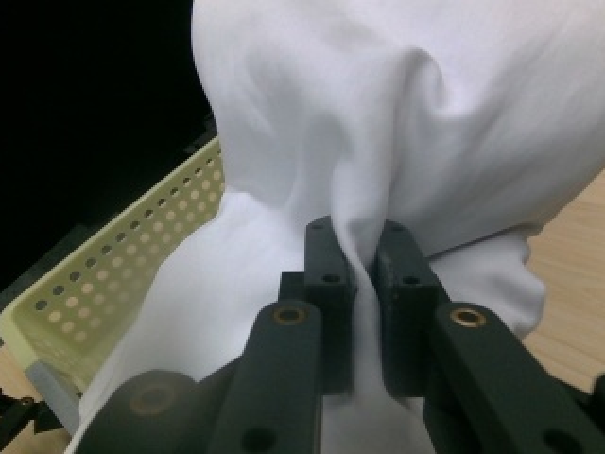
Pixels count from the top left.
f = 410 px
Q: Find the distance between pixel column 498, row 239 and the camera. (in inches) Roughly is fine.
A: 5 in.
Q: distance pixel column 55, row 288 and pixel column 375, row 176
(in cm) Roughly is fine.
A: 31 cm.
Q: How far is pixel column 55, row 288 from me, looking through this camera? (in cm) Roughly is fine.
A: 32 cm.
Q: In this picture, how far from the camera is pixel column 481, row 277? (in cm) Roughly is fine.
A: 12 cm.
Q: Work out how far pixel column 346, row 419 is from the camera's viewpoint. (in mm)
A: 87 mm.
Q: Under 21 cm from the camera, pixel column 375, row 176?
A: Yep.
